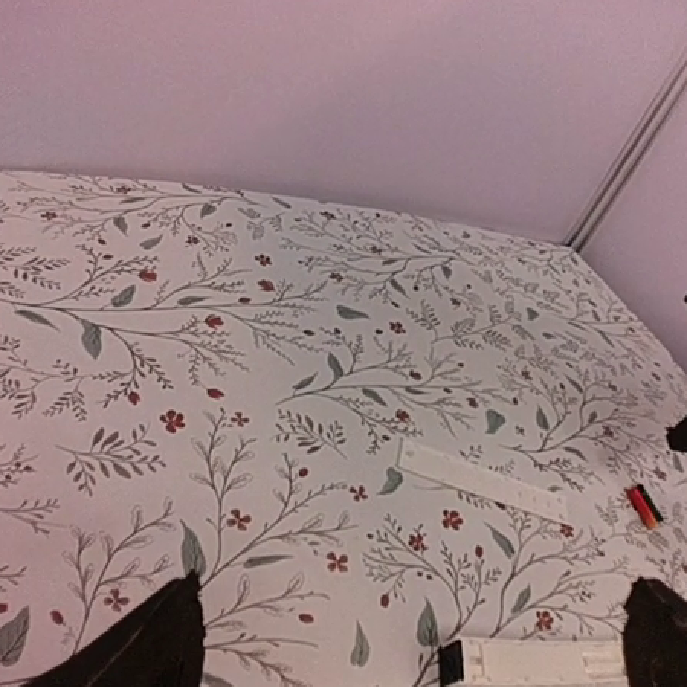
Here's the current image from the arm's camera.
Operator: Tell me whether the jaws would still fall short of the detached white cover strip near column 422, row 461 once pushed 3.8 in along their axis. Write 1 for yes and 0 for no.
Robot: 1
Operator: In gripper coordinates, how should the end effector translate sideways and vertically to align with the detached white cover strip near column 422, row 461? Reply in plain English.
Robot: Shift 0.2 in right and 5.8 in down.
